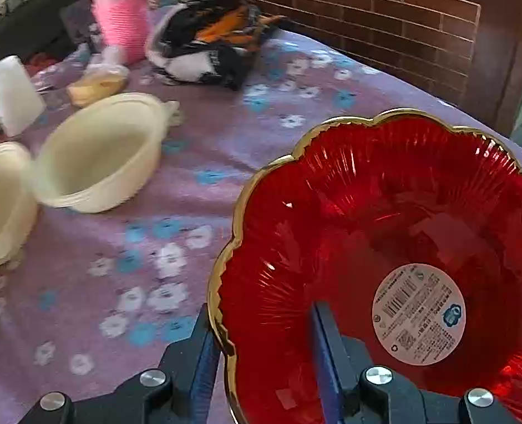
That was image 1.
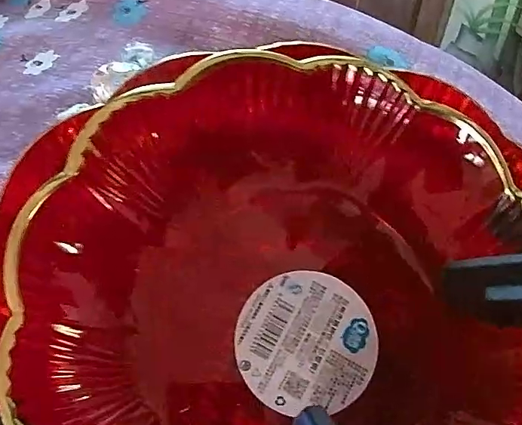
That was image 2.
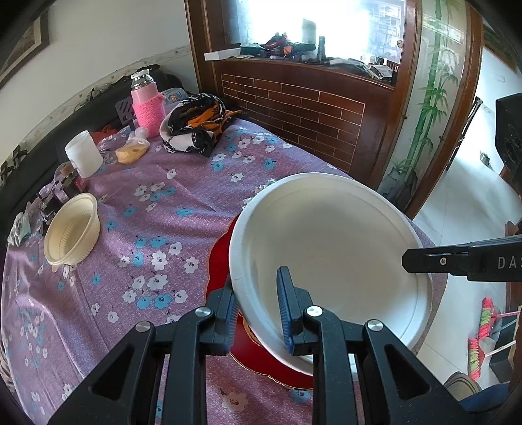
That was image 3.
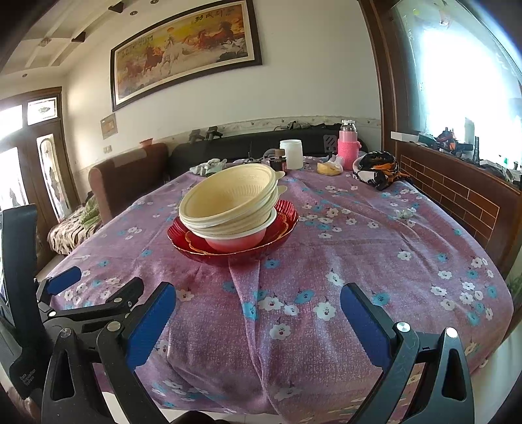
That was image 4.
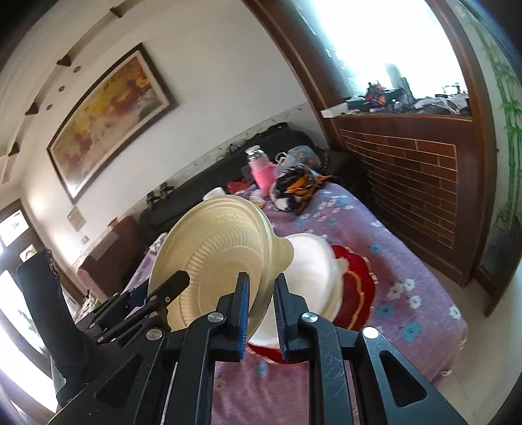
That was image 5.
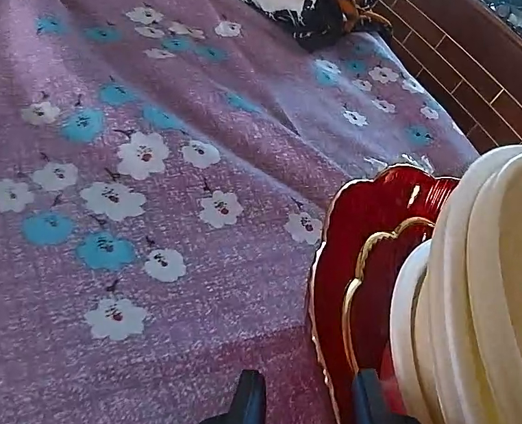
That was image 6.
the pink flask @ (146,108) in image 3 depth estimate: 15.1 in
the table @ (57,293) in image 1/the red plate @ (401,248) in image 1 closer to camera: The red plate
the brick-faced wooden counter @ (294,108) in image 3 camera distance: 34.1 in
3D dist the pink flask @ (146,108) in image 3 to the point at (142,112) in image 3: 0.6 in
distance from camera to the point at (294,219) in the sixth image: 8.3 in
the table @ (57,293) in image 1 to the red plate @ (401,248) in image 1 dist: 10.3 in
